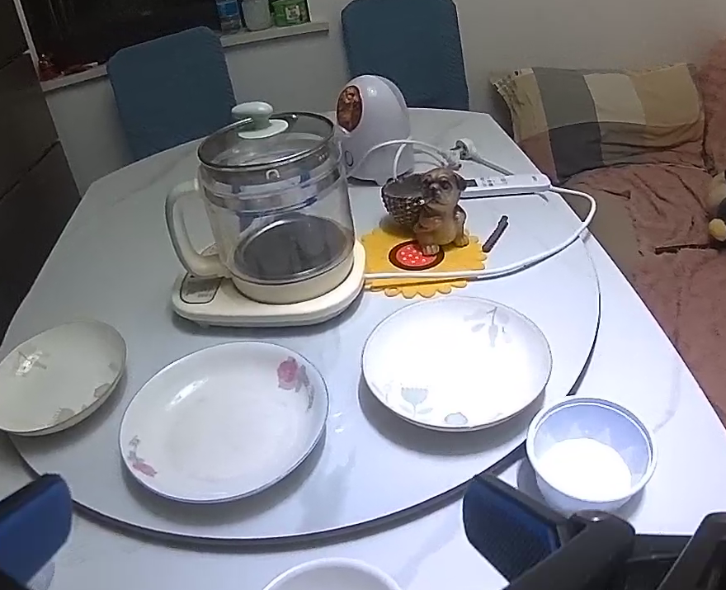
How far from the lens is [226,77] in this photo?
68.52 inches

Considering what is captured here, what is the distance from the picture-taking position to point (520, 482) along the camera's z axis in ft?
1.653

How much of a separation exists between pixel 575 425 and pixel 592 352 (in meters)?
0.115

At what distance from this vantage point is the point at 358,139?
2.956 ft

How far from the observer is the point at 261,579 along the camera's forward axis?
1.475 ft

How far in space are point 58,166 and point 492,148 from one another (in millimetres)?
1437

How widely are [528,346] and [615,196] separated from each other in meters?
1.187

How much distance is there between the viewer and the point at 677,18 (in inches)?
68.22

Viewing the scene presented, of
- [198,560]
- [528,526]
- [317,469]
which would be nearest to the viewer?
[528,526]

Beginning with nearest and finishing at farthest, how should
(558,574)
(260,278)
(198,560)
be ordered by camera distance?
1. (558,574)
2. (198,560)
3. (260,278)

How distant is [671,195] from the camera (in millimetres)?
1574

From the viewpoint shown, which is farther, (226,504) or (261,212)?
(261,212)

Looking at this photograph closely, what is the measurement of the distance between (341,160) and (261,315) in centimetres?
18.7

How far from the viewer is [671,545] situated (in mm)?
83

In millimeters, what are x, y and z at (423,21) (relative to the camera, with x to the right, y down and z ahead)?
(206, -827, 1721)

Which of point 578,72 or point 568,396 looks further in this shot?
point 578,72

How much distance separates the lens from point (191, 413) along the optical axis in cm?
54.9

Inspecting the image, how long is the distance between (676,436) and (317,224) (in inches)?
16.55

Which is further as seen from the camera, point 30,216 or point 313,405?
point 30,216

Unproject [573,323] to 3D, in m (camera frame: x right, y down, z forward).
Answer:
(0.232, 0.028, 0.641)

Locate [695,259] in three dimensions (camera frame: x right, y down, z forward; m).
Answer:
(0.817, -0.094, 1.332)

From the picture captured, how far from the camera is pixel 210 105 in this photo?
1.743 metres

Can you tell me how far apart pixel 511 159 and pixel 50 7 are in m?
1.599
